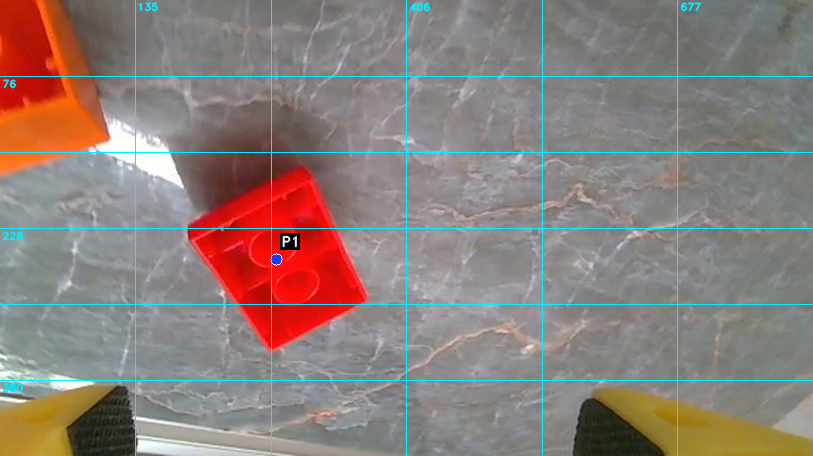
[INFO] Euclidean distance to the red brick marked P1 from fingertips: 6.0 cm
